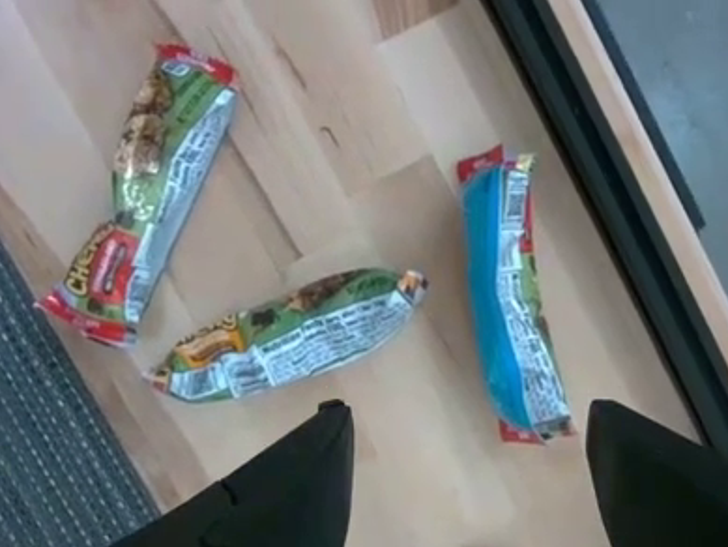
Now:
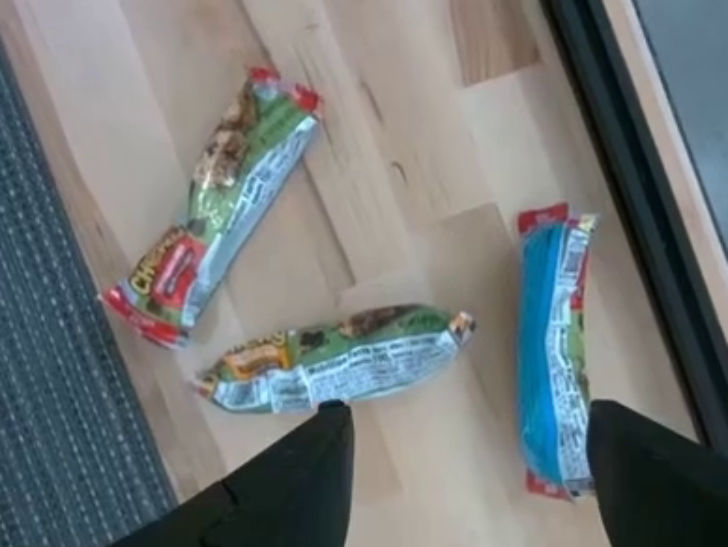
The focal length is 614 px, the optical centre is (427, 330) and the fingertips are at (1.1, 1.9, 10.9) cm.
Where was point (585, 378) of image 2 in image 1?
[543, 320]
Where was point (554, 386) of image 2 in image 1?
[512, 332]
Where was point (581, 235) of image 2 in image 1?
[519, 176]
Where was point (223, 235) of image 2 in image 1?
[155, 224]
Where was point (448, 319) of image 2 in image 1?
[397, 279]
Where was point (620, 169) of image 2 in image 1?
[553, 107]
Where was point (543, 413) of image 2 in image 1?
[505, 360]
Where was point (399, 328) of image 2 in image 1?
[349, 295]
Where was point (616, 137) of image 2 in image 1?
[545, 74]
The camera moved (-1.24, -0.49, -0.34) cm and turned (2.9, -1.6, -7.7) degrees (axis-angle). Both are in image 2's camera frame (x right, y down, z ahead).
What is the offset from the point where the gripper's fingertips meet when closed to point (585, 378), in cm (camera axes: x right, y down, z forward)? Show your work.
Same point in image 1: (543, 320)
Lens distortion: small
Without the rotation = (543, 320) rotated by (-2.9, 1.6, 7.7) degrees = (559, 368)
Parallax in x = 559 - 585 = -26 px
Pixels from centre = 559 - 427 = 132 px
Depth = (focal length * move right - pixels from centre * move ahead) / parallax = (614 * (-1.24) - 132 * (-0.34)) / (-26) = (-761.36 - (-44.88)) / (-26) = -716.48 / (-26) = 27.6 cm
Right of the camera = (x - centre x) * depth / focal length = (585 - 427) * 27.6 / 614 = 7.1 cm
Down from the camera = (y - centre y) * depth / focal length = (378 - 330) * 27.6 / 614 = 2.2 cm
Offset = (right, down, depth) - fingertips = (7.1, 2.2, 27.6) - (1.1, 1.9, 10.9) = (6.0, 0.3, 16.7) cm
If I closed now, would that point be between the fingertips? no
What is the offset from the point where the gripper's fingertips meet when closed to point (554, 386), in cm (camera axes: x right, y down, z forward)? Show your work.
Same point in image 1: (512, 332)
Lens distortion: small
Without the rotation = (512, 332) rotated by (-2.9, 1.6, 7.7) degrees = (527, 376)
Parallax in x = 527 - 554 = -27 px
Pixels from centre = 527 - 427 = 100 px
Depth = (focal length * move right - pixels from centre * move ahead) / parallax = (614 * (-1.24) - 100 * (-0.34)) / (-27) = (-761.36 - (-34)) / (-27) = -727.36 / (-27) = 26.9 cm
Right of the camera = (x - centre x) * depth / focal length = (554 - 427) * 26.9 / 614 = 5.6 cm
Down from the camera = (y - centre y) * depth / focal length = (386 - 330) * 26.9 / 614 = 2.5 cm
Offset = (right, down, depth) - fingertips = (5.6, 2.5, 26.9) - (1.1, 1.9, 10.9) = (4.5, 0.6, 16.0) cm
If I closed now, would that point be between the fingertips? no
